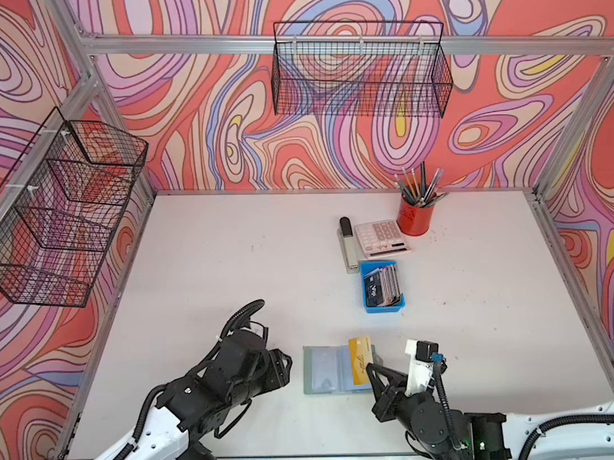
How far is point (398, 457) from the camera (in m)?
0.795
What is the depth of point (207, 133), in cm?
112.9
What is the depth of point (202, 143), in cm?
115.0
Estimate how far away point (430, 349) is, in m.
0.671
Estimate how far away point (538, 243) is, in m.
1.134
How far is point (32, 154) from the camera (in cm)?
76.9
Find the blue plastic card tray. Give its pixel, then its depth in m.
(367, 267), 1.030 m
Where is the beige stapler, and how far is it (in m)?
(346, 228), 1.083 m
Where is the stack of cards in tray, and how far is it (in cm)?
(383, 290), 97.3 cm
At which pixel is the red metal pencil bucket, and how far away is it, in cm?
(415, 220), 110.7 cm
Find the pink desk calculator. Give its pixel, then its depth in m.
(381, 238), 1.104 m
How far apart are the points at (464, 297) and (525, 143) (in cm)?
49.7
